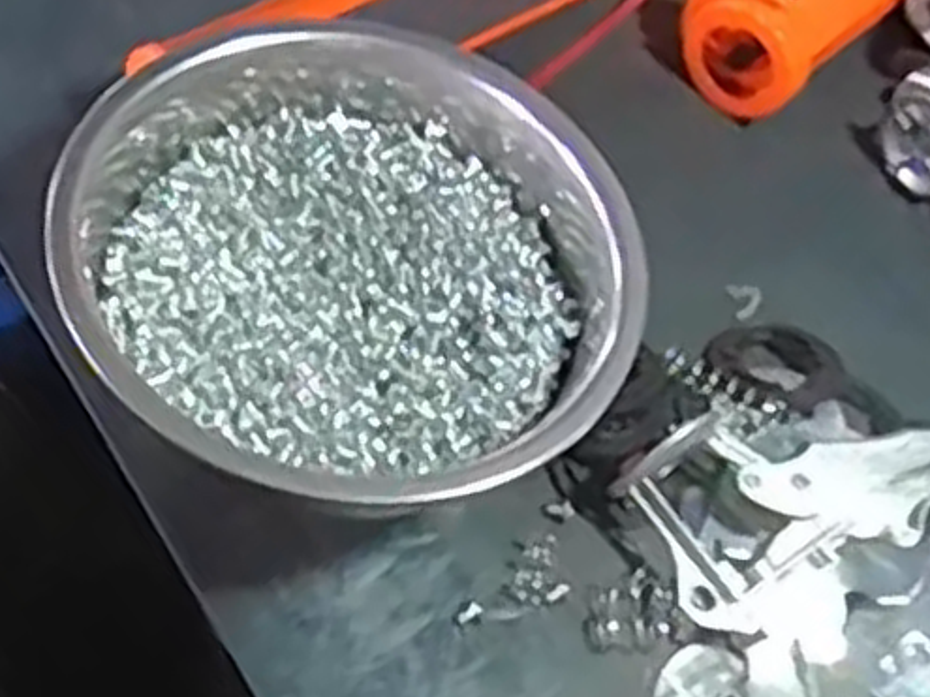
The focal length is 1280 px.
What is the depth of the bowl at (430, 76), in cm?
44.3
